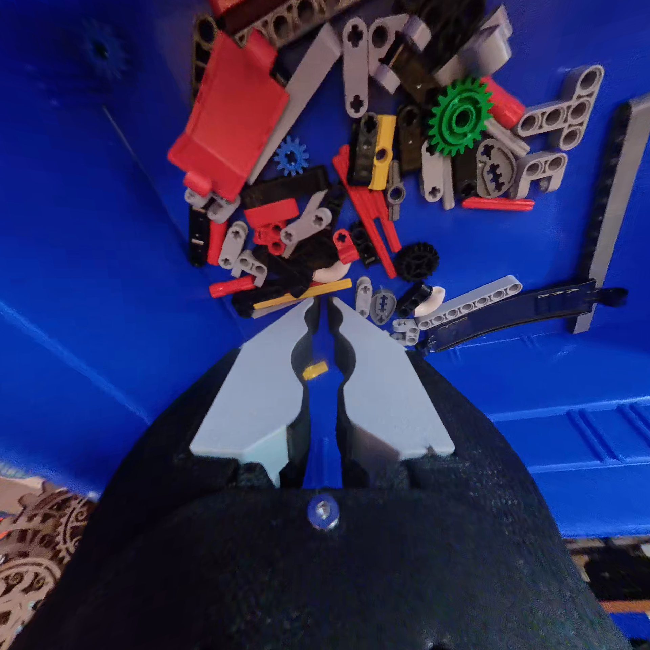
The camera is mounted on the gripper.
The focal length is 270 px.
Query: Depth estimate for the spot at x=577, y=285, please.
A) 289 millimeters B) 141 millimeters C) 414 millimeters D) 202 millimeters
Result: B
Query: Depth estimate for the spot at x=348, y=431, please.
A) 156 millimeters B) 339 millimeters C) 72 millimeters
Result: C
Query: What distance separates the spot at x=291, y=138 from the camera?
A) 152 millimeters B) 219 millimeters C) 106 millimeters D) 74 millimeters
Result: C
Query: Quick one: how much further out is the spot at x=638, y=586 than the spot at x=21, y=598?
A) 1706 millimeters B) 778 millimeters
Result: A
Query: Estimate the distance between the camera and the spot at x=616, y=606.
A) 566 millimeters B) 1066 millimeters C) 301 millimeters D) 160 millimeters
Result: B
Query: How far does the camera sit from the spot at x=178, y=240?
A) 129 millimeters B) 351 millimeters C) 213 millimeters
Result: A
